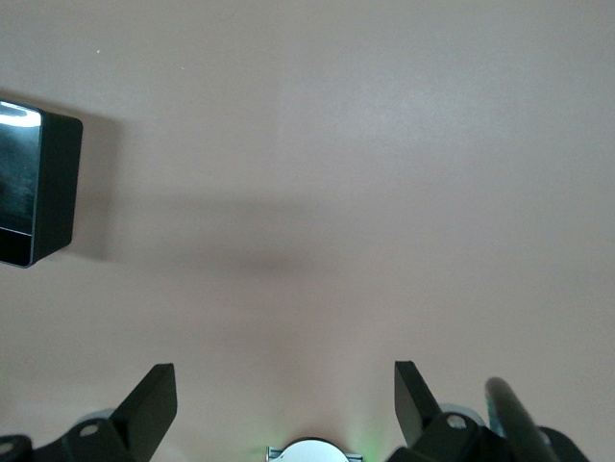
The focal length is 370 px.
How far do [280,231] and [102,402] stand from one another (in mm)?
507

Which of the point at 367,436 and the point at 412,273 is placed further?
the point at 367,436

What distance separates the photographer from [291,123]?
0.59 metres

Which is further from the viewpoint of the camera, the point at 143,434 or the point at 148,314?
the point at 148,314

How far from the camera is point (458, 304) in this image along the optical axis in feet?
2.10

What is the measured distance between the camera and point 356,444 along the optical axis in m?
0.71

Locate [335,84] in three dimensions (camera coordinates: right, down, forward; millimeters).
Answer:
(40, -230, 577)

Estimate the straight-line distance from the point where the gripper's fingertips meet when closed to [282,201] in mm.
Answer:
473

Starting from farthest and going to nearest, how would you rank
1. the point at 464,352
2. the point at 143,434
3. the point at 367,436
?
the point at 367,436, the point at 464,352, the point at 143,434

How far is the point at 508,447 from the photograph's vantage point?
9.8 cm

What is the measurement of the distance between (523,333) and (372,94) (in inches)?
18.99

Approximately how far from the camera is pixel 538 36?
0.54 metres

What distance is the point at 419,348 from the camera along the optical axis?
66.3cm

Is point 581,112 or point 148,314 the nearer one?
point 581,112

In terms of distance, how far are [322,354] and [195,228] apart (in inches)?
12.61

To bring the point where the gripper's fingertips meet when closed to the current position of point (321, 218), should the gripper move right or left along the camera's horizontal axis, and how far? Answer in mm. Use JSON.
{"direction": "right", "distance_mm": 30}

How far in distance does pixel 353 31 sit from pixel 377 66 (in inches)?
2.50

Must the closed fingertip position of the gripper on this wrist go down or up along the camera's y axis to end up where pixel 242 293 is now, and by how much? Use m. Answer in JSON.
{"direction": "down", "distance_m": 0.048}

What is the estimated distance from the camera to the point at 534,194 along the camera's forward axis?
593 mm

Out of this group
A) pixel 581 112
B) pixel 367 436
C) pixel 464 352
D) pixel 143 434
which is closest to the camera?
pixel 143 434

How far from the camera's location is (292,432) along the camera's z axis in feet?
2.36

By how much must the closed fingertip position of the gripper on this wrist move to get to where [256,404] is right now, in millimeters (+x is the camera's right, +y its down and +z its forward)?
(-92, 270, 546)

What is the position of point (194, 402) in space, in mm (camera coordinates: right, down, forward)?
(-224, 331, 719)

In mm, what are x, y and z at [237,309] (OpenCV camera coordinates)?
(-130, 138, 670)

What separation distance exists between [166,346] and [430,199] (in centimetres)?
54.5

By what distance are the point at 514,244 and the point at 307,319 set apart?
1.224 ft

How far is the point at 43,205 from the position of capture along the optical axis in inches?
21.83
